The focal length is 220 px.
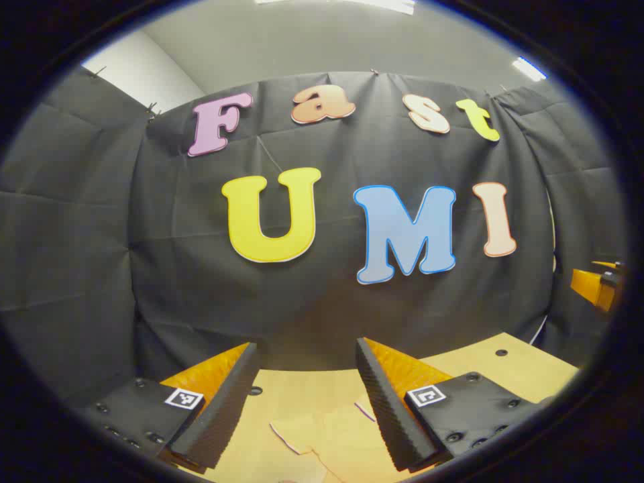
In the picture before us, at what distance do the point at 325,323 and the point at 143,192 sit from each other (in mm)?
1087

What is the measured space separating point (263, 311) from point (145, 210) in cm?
78.2

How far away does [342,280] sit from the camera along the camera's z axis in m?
0.66

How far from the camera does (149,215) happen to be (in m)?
0.73

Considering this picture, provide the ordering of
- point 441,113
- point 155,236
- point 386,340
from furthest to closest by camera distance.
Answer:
point 441,113 → point 155,236 → point 386,340

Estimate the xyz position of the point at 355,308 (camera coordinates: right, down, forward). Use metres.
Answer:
(0.112, 0.243, 0.648)

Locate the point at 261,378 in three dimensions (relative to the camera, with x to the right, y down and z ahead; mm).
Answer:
(-196, 535, 568)

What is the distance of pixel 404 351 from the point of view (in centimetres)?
63.3

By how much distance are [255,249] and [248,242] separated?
3.7cm

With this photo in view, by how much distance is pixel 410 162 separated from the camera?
2.417ft

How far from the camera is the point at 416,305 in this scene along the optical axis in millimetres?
644

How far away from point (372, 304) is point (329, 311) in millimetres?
144

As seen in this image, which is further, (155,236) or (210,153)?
(210,153)

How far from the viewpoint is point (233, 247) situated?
688 millimetres

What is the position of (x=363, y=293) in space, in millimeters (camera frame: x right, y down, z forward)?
(134, 187, 652)

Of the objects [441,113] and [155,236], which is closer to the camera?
[155,236]

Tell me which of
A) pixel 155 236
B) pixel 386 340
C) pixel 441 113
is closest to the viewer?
pixel 386 340

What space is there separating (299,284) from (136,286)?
29.51 inches

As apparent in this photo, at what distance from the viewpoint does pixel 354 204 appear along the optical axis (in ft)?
2.30

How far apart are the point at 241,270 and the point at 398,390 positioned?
66.9cm

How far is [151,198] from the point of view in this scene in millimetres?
756

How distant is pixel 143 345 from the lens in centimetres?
58.3
